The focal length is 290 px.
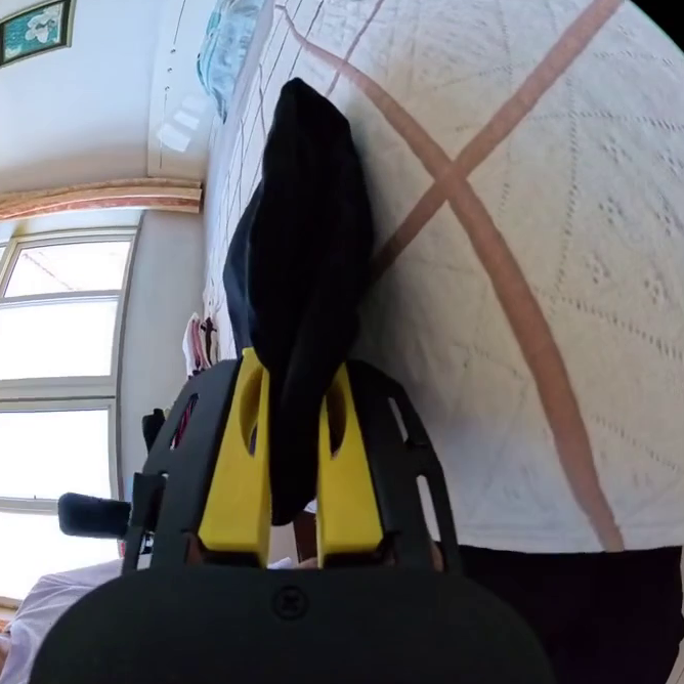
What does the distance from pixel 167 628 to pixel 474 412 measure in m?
0.137

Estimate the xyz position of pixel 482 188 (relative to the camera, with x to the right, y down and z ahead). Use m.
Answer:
(0.064, -0.069, 0.114)

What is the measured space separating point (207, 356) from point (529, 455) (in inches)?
40.79

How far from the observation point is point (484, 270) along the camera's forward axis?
0.118 metres

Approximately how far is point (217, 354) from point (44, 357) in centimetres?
179.2

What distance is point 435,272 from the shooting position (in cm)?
14.3

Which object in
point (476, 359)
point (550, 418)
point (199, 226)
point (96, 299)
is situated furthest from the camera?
point (199, 226)

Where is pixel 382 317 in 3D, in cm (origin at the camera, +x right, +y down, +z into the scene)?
(2.6, -1.5, 18.4)

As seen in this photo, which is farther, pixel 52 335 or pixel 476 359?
pixel 52 335

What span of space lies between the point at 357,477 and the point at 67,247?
3186mm

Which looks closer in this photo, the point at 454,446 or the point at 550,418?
the point at 550,418

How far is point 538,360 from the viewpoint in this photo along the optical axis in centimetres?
9.9

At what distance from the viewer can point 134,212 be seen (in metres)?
2.038

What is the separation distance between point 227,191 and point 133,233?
192.9 cm

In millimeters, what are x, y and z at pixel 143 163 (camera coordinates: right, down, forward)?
(-1626, -1658, 1898)

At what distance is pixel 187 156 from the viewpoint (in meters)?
2.005

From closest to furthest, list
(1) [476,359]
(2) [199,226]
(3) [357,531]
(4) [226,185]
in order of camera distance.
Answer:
(3) [357,531], (1) [476,359], (4) [226,185], (2) [199,226]

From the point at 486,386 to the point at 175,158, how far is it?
9.442ft

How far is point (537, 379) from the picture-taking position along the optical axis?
10.0 cm

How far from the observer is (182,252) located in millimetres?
2034

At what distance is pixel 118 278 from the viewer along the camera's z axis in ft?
6.343

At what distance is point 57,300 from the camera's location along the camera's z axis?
158.5 cm
